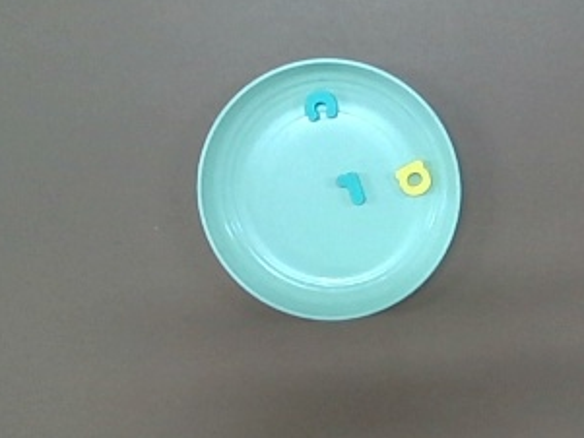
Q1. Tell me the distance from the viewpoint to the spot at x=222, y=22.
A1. 23.1in

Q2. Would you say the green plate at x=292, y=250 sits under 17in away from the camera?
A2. No

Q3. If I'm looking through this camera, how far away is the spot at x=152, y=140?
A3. 23.9in

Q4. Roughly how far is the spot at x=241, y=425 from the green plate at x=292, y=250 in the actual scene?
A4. 6.2in

